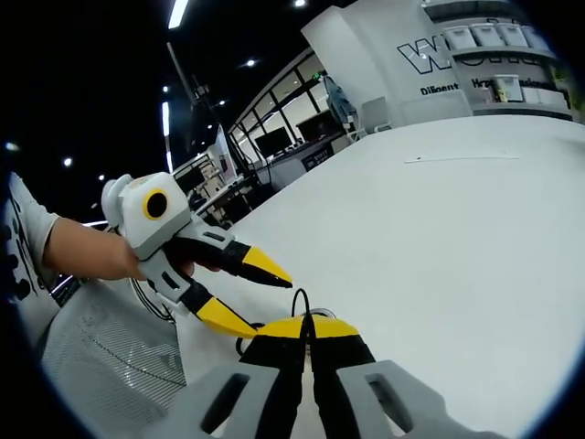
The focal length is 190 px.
Query: in the picture how much farther away the spot at (279,91) is than the spot at (231,228)
A) 231.1 inches
B) 116.4 inches
C) 911.1 inches
D) 458.8 inches
Result: B
Query: Which has more distance from the camera: the spot at (411,127) or the spot at (277,293)?
A) the spot at (277,293)
B) the spot at (411,127)
Result: B
Query: How far is the spot at (231,228) away from the spot at (411,127)?
A) 36.1 inches
B) 57.0 inches
Result: A
Query: What's the distance to the spot at (440,358) from the camera position?
A) 3.2 inches
B) 5.0 inches
Result: A
Query: Report the depth value at the spot at (157,289).
A) 19.1 inches
B) 5.0 inches
C) 9.8 inches
Result: B
Query: Is the separation between the spot at (178,366) and the camera under 4 inches?
A) No
B) Yes
Result: A
